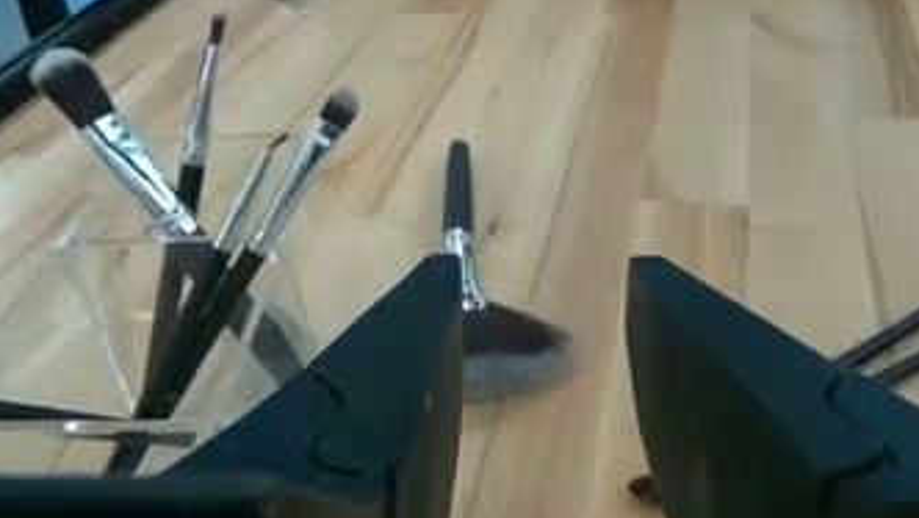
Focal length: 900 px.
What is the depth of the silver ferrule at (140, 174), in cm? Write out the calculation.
Physical size ≈ 4.6 cm
Endpoints: (98, 120), (188, 236)
Size in pixels = sqrt((188 - 98)^2 + (236 - 120)^2) = 147 px
Depth = focal length * physical size / size in pixels = 900 * 4.6 / 147 = 28.2 cm
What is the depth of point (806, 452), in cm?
6.3
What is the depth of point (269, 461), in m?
0.06
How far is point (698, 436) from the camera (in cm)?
8.2
